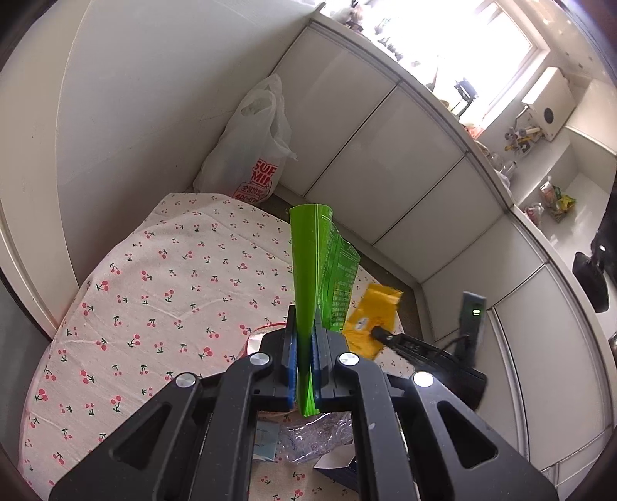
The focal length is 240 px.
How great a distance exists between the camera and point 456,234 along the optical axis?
3.209ft

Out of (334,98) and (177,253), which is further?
(334,98)

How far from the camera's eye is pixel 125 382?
6.49 inches

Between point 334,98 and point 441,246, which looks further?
point 441,246

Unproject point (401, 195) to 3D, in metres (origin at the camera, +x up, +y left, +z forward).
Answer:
(0.250, -0.409, 0.922)

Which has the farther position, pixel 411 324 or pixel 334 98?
pixel 411 324

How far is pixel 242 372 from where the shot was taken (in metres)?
0.068

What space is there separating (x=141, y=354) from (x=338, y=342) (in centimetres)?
23.0

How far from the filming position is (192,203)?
413mm

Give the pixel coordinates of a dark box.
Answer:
(339, 468)

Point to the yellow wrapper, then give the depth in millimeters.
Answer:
(371, 319), 337 millimeters

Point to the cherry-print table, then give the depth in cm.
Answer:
[154, 277], 26.3 cm

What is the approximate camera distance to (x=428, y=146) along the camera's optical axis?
2.508 ft

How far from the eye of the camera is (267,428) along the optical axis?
19.5 centimetres

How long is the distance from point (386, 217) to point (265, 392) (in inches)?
40.64

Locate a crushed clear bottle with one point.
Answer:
[312,435]

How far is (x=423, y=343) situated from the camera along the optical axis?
0.217 metres

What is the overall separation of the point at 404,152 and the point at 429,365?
83.1 centimetres

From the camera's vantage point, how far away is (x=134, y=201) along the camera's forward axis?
430mm

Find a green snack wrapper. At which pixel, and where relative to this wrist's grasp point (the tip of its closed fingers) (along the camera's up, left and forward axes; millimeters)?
[314,261], offset (32, -4, -41)

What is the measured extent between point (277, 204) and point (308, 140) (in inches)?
12.23

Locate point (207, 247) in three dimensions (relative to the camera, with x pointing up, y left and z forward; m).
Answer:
(0.011, 0.149, 0.345)
